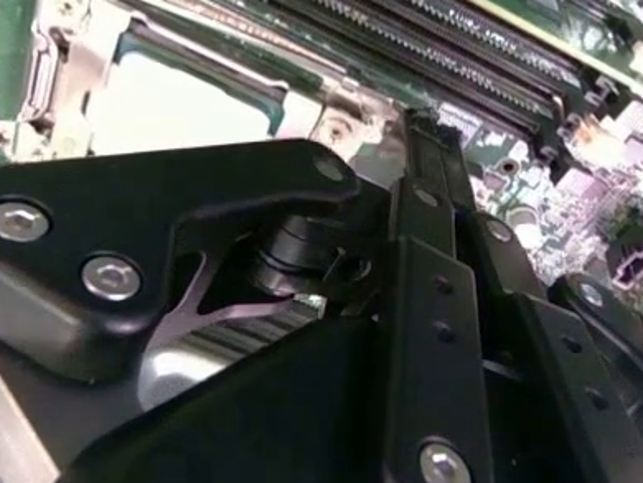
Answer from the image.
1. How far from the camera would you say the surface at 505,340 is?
~10.0 cm
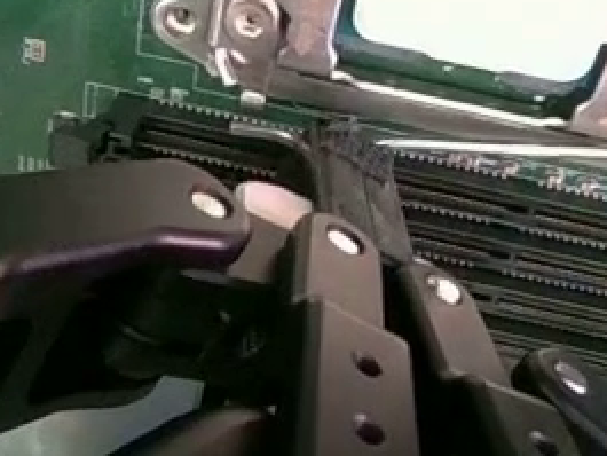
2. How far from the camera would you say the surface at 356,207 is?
~13.9 cm
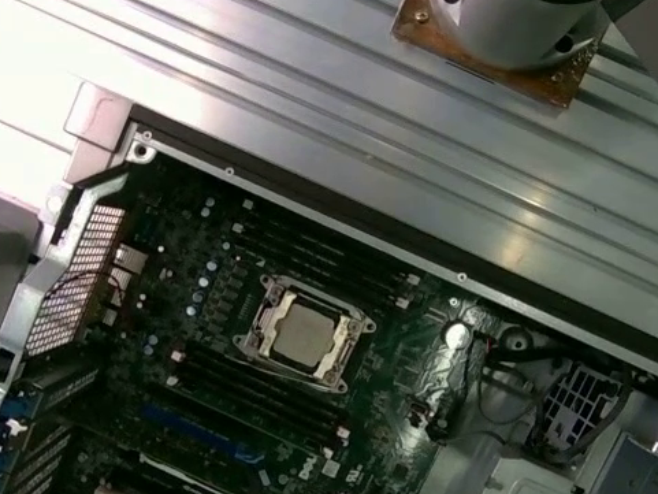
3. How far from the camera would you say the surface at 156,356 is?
~42.7 cm
